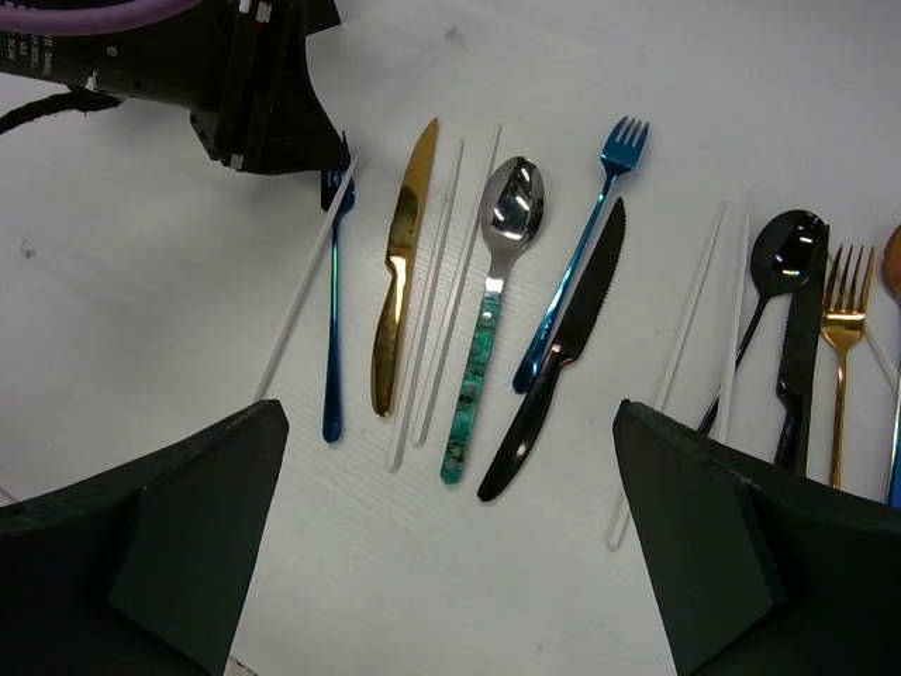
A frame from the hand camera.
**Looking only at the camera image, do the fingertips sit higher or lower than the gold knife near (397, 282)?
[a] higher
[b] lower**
b

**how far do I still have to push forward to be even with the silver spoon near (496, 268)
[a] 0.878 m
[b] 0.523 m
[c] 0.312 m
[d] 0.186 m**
d

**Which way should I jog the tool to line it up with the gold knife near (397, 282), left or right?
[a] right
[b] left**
b

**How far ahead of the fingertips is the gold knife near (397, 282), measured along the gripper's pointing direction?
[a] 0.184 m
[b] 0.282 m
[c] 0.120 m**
a

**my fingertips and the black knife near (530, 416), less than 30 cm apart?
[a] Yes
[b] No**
a

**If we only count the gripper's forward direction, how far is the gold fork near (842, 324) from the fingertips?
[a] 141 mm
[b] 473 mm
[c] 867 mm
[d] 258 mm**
a

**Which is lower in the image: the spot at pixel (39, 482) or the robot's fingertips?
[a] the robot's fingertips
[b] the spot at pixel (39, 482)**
b

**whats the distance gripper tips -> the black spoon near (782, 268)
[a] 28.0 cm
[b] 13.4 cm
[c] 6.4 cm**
a

